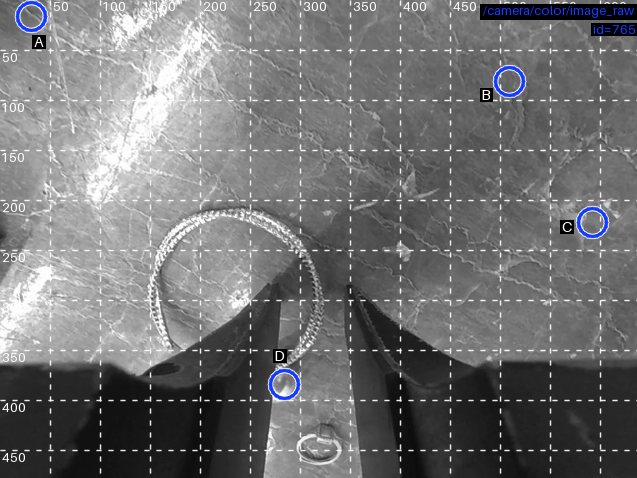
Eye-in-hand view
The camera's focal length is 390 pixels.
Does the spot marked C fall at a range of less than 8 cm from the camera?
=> No.
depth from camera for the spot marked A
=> About 11.9 cm.
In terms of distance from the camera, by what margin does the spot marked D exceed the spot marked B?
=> About 4.3 cm.
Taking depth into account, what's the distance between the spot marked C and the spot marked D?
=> About 13.6 cm.
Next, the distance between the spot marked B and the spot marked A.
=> About 15.1 cm.
